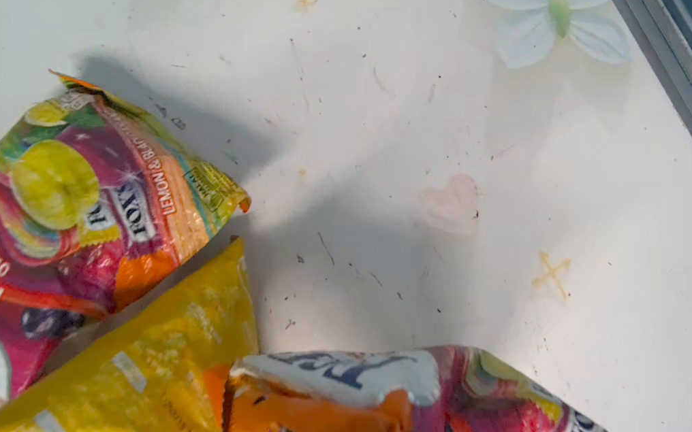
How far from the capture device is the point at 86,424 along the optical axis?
0.164m

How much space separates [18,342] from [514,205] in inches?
9.40

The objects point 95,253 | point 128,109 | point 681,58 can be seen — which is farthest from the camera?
point 681,58

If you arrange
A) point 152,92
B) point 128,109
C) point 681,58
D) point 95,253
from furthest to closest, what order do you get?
point 681,58 → point 152,92 → point 128,109 → point 95,253

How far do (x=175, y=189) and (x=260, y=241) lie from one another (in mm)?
57

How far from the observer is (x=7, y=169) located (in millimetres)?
225

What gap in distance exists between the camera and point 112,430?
0.548 ft

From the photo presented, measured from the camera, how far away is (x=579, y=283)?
0.250 m

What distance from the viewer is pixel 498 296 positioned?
0.820 feet

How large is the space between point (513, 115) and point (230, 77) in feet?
0.561

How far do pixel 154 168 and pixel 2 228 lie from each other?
6.4 centimetres

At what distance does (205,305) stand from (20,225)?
0.272 ft

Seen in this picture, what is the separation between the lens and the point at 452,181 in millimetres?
262

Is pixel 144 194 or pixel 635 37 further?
pixel 635 37

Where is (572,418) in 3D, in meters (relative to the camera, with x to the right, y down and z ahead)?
(0.057, 0.048, 0.113)

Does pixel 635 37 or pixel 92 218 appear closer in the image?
pixel 92 218

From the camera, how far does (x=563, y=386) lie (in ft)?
0.791

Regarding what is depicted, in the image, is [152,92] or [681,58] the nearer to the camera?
[152,92]

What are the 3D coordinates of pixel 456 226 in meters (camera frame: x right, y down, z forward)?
(0.064, 0.006, 0.257)

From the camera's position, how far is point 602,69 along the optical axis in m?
0.272

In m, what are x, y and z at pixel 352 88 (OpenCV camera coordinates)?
(0.005, -0.071, 0.274)

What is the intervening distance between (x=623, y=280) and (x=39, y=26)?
368 millimetres

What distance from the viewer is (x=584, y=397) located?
24.0cm
